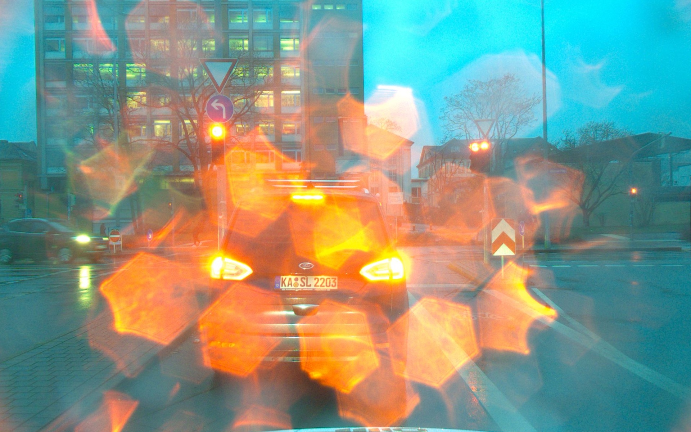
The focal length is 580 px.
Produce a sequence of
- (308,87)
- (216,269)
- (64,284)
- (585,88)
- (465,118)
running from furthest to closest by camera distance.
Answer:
(64,284), (465,118), (308,87), (585,88), (216,269)

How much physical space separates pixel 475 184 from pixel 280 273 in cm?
864

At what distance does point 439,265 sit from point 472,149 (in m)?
2.50

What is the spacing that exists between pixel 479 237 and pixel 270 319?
8.62 m

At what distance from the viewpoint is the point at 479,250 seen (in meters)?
12.6

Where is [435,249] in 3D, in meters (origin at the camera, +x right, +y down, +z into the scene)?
(1.84, 0.77, 12.72)

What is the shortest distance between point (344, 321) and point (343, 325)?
59mm

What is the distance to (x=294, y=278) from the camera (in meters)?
4.72

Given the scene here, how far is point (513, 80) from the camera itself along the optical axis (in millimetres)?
15209

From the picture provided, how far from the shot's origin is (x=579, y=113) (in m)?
12.0

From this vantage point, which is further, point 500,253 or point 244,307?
point 500,253

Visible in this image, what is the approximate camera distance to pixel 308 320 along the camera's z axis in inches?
183

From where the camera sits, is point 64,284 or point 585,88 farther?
point 64,284

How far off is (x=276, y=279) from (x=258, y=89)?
8639mm

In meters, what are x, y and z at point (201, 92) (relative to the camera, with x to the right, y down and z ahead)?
(-3.18, -2.44, 12.38)

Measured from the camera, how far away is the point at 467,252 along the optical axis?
12.6 meters

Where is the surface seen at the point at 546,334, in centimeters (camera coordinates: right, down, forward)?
(406, 241, 1208)

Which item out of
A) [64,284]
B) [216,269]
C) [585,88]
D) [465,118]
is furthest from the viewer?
[64,284]

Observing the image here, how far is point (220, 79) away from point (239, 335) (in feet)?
29.0

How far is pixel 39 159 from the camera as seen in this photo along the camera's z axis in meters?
76.2

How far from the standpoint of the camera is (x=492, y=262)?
40.9 ft

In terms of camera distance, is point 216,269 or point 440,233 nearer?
point 216,269

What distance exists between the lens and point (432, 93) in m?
15.6
